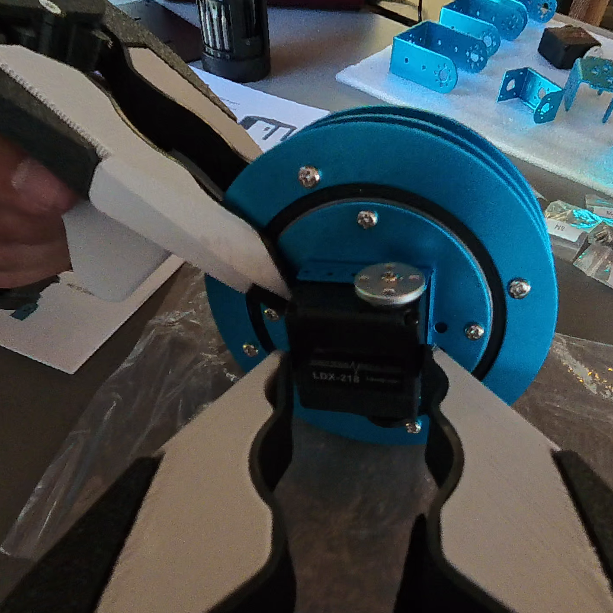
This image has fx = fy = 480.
[INFO] viewer distance to the white foam sheet @ (x=564, y=140): 38.6 cm.
[INFO] the black servo @ (x=358, y=355) or the point at (x=337, y=61) farther away: The point at (x=337, y=61).
[INFO] real distance the white foam sheet @ (x=564, y=140) to the silver servo horn @ (x=389, y=281): 33.1 cm.
[INFO] the silver servo horn @ (x=389, y=281) distance to camera: 13.6 cm.
[INFO] measured distance the black servo @ (x=358, y=355) to the point at (x=337, y=61): 41.0 cm.
